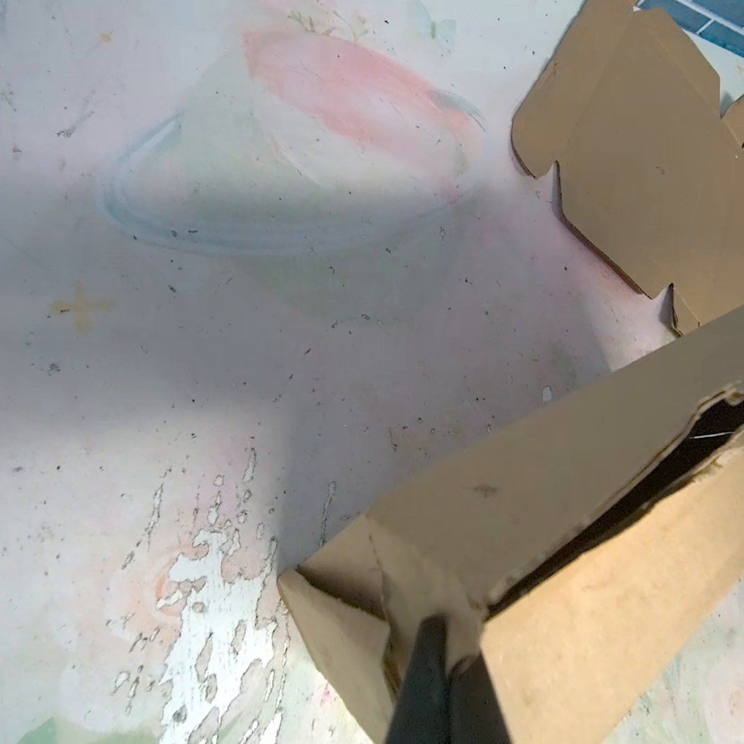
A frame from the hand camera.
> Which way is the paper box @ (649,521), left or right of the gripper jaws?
right
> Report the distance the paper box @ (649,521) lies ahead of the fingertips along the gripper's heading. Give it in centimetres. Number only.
4.2
